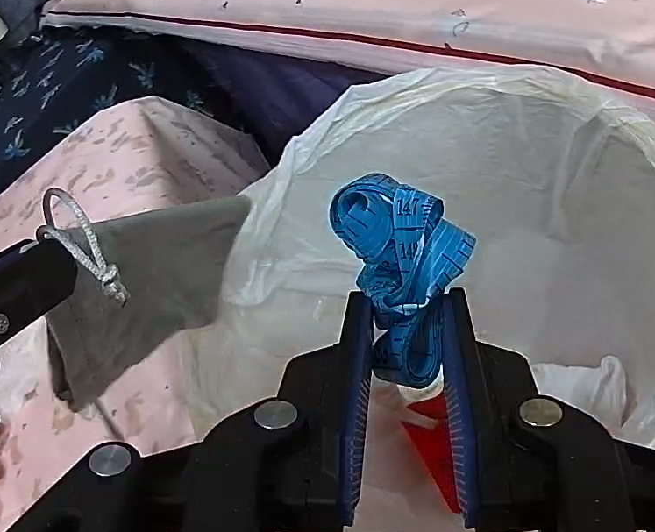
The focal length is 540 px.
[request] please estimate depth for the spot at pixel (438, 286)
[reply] Approximately 11.9 cm.
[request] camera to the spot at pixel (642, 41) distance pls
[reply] Approximately 21.2 cm.
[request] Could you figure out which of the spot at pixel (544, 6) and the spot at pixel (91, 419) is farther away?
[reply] Looks like the spot at pixel (91, 419).
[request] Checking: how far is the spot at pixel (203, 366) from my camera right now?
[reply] 25.1 cm, roughly.
